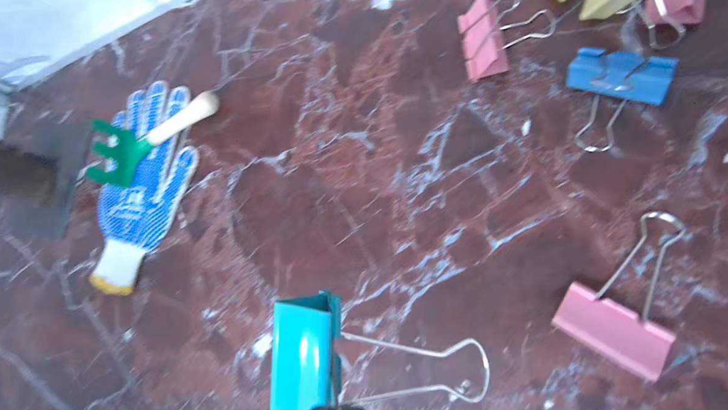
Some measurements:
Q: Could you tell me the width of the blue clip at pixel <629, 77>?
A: 27 mm
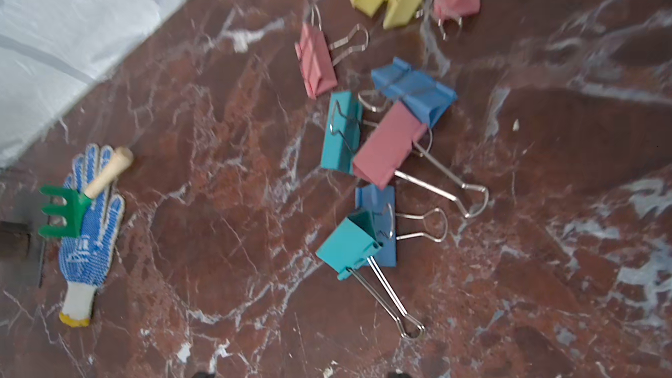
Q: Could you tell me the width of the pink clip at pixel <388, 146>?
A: 27 mm
